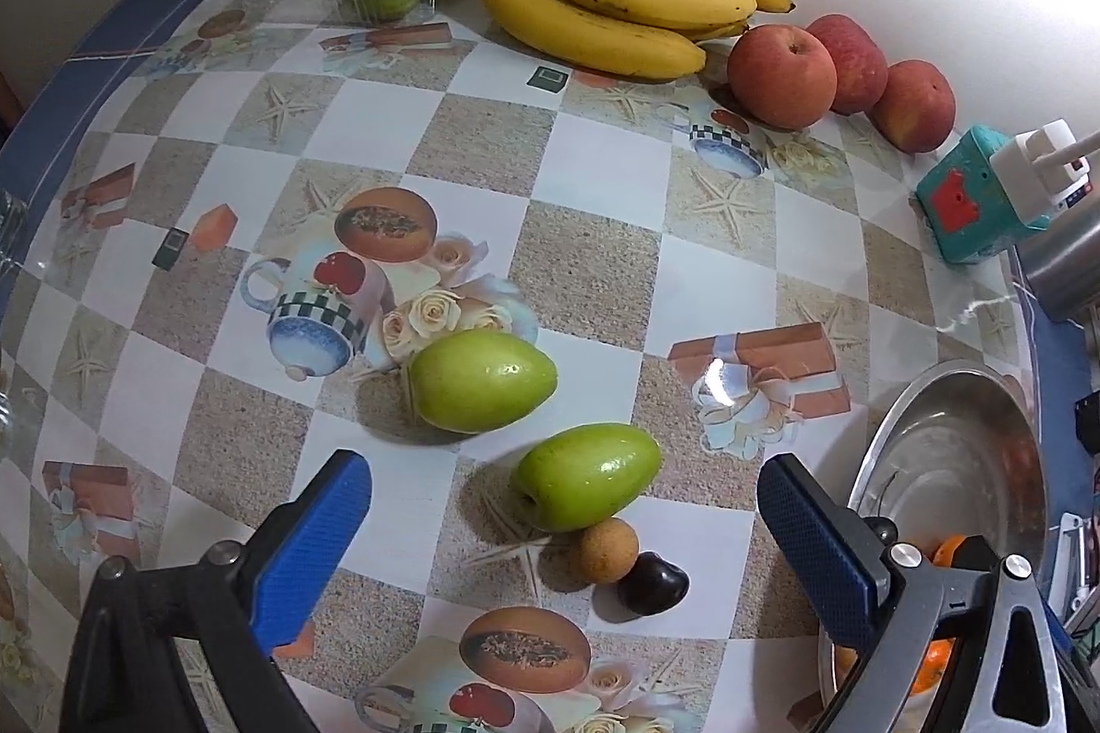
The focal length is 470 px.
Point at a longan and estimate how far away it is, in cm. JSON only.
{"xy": [610, 551], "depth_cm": 15.4}
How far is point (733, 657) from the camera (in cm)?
16.0
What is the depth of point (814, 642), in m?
0.164
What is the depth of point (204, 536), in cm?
14.9
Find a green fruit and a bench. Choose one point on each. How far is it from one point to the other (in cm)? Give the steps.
Green fruit: at (589, 487), depth: about 15.2 cm
Bench: at (614, 269), depth: about 21.6 cm
Offset across the image: about 8.2 cm
Depth offset = 21.6 - 15.2 = 6.4 cm
Distance = sqrt(offset across the image^2 + depth offset^2) = sqrt(8.2^2 + 6.4^2) = 10.4 cm
